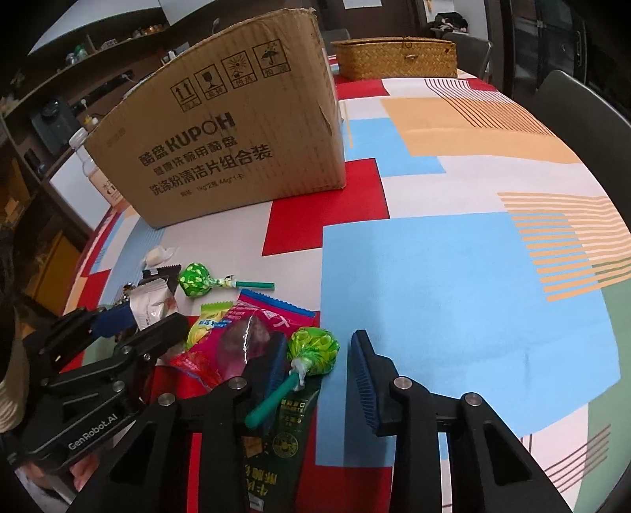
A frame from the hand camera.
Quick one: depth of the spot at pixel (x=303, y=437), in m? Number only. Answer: 0.101
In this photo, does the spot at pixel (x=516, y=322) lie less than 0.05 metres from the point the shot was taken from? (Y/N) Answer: N
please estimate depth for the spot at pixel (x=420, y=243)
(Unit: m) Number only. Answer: 0.154
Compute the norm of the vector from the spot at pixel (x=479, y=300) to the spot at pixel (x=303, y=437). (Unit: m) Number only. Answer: 0.125
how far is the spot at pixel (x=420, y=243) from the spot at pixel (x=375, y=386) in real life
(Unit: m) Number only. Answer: 0.109
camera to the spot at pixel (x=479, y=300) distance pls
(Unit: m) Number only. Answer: 0.123
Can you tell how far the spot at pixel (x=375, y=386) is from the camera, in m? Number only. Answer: 0.078
